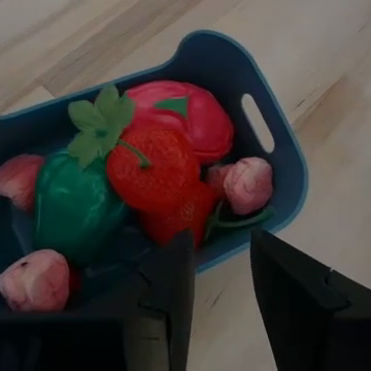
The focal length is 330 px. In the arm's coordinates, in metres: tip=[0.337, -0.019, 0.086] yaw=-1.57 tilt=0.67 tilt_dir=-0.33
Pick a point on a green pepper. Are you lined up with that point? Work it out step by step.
Green pepper: pixel (74, 207)
Where the gripper would land, going straight down: (171, 263)
Gap right in the picture ~ -0.052 m
Gap up in the picture ~ 0.022 m
Picture right, in the arm's axes = (cos(yaw), sin(yaw)) = (cos(-1.57), sin(-1.57)) = (0.001, -1.000)
Picture up, in the arm's axes = (-sin(yaw), cos(yaw)) = (1.000, 0.001)
Move = gap right * picture right + gap up * picture up = -0.052 * (0.001, -1.000) + 0.022 * (1.000, 0.001) = (0.022, 0.052) m
Target = tip + move = (0.337, -0.019) + (0.022, 0.052) = (0.359, 0.033) m
Distance to move = sqrt(0.022**2 + 0.052**2) = 0.056 m
Lined up (within 0.02 m)? 0.056 >= 0.02, so no
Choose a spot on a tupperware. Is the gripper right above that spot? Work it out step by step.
Tupperware: pixel (272, 155)
Where the gripper would land, going straight down: (171, 263)
Gap right in the picture ~ 0.043 m
Gap up in the picture ~ 0.053 m
Picture right, in the arm's axes = (cos(yaw), sin(yaw)) = (cos(-1.57), sin(-1.57)) = (0.001, -1.000)
Picture up, in the arm's axes = (-sin(yaw), cos(yaw)) = (1.000, 0.001)
Move = gap right * picture right + gap up * picture up = 0.043 * (0.001, -1.000) + 0.053 * (1.000, 0.001) = (0.053, -0.043) m
Target = tip + move = (0.337, -0.019) + (0.053, -0.043) = (0.390, -0.062) m
Distance to move = sqrt(0.053**2 + (-0.043)**2) = 0.068 m
Lined up (within 0.02 m)? 0.068 >= 0.02, so no
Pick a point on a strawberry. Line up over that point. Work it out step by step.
Strawberry: pixel (151, 170)
Where the gripper would land, going straight down: (171, 263)
Gap right in the picture ~ -0.021 m
Gap up in the picture ~ 0.034 m
Picture right, in the arm's axes = (cos(yaw), sin(yaw)) = (cos(-1.57), sin(-1.57)) = (0.001, -1.000)
Picture up, in the arm's axes = (-sin(yaw), cos(yaw)) = (1.000, 0.001)
Move = gap right * picture right + gap up * picture up = -0.021 * (0.001, -1.000) + 0.034 * (1.000, 0.001) = (0.034, 0.021) m
Target = tip + move = (0.337, -0.019) + (0.034, 0.021) = (0.371, 0.002) m
Distance to move = sqrt(0.034**2 + 0.021**2) = 0.040 m
Lined up before the move (within 0.02 m)? 0.040 >= 0.02, so no
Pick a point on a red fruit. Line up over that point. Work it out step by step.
Red fruit: pixel (195, 114)
Where the gripper would land, going straight down: (171, 263)
Gap right in the picture ~ 0.002 m
Gap up in the picture ~ 0.069 m
Picture right, in the arm's axes = (cos(yaw), sin(yaw)) = (cos(-1.57), sin(-1.57)) = (0.001, -1.000)
Picture up, in the arm's axes = (-sin(yaw), cos(yaw)) = (1.000, 0.001)
Move = gap right * picture right + gap up * picture up = 0.002 * (0.001, -1.000) + 0.069 * (1.000, 0.001) = (0.069, -0.002) m
Target = tip + move = (0.337, -0.019) + (0.069, -0.002) = (0.406, -0.021) m
Distance to move = sqrt(0.069**2 + (-0.002)**2) = 0.069 m
Lined up before the move (within 0.02 m)? 0.069 >= 0.02, so no
